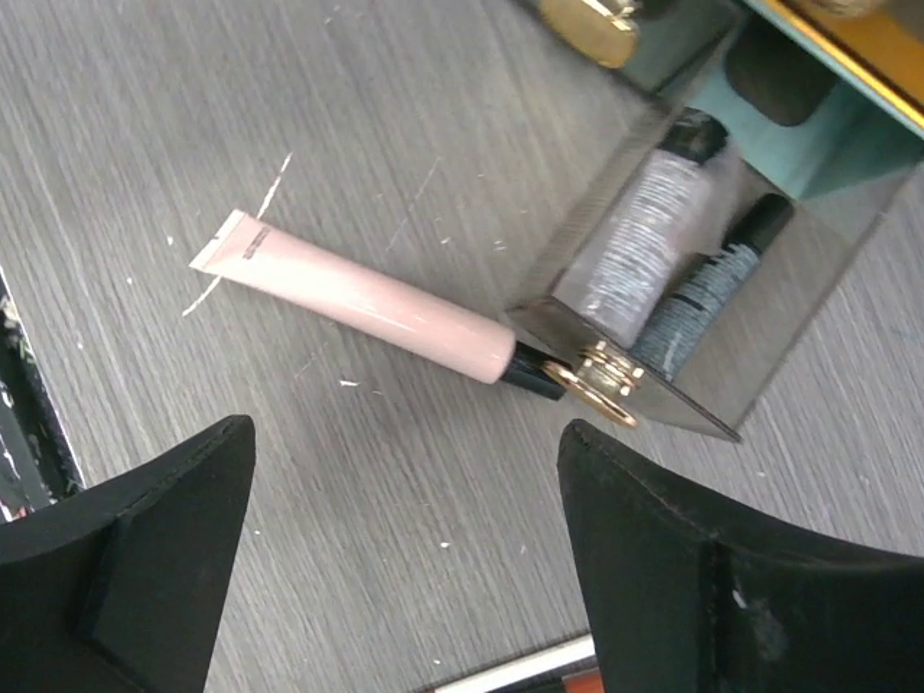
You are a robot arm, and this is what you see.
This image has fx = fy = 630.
**Would a leftward swipe starting at the gold knob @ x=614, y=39, as seen by the camera, head toward the pinkish tube?
A) yes B) no**
A) yes

**In a list sorted by increasing x-coordinate, would an object exactly at the image centre come after or before the gold knob?
A) after B) before**
B) before

**If the gripper was sweeping rightward in the camera view to line up with the pinkish tube and stopped now, which describes its error, stopped short or overshot?
A) overshot B) stopped short**
A) overshot

**If a horizontal line swept up the image from its bottom edge, which would it touch first, the gold knob or the pinkish tube?
A) the gold knob B) the pinkish tube**
B) the pinkish tube

**If pixel rows were numbered from the bottom of the photo upward, which of the gold knob or the pinkish tube would sit on a higher-numbered row?
A) the gold knob B) the pinkish tube**
A) the gold knob

